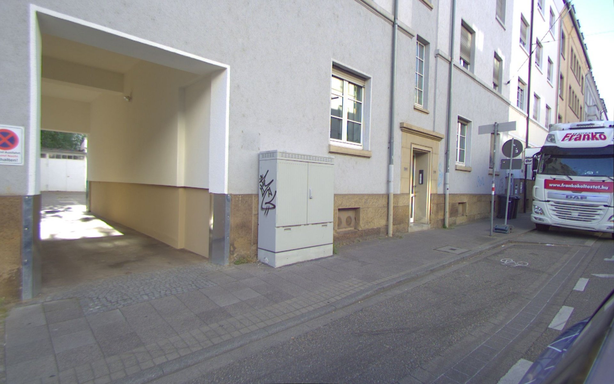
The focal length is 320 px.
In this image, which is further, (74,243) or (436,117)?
(436,117)

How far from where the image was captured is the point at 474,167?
12.5m

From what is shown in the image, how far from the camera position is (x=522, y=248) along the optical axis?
7.61 meters

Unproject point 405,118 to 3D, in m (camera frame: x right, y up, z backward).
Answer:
(2.86, 1.88, -8.84)

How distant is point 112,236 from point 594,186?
13.6 meters

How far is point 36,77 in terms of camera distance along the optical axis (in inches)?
137

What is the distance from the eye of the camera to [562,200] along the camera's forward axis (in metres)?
10.4

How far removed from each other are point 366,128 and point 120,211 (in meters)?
7.55

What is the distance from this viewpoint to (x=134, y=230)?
8.08m

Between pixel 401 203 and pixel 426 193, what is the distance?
183 centimetres

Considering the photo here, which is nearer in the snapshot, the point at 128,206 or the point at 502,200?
the point at 128,206

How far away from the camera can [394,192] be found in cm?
833

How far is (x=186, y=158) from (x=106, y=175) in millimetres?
6024

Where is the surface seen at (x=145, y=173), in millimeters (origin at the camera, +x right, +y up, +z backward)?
(-3786, 350, -7624)

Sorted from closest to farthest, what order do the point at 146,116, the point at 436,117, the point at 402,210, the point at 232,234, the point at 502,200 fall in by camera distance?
the point at 232,234 → the point at 146,116 → the point at 402,210 → the point at 436,117 → the point at 502,200

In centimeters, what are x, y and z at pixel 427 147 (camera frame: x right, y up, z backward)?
(381, 121, -973)

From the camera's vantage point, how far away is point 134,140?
8.25 meters

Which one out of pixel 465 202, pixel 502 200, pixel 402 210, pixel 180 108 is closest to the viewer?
pixel 180 108

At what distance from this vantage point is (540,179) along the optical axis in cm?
1079

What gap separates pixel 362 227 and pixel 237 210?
3511mm

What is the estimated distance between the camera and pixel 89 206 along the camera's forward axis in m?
12.6

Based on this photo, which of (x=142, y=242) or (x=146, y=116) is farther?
(x=146, y=116)

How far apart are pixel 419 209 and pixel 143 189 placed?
8114 mm
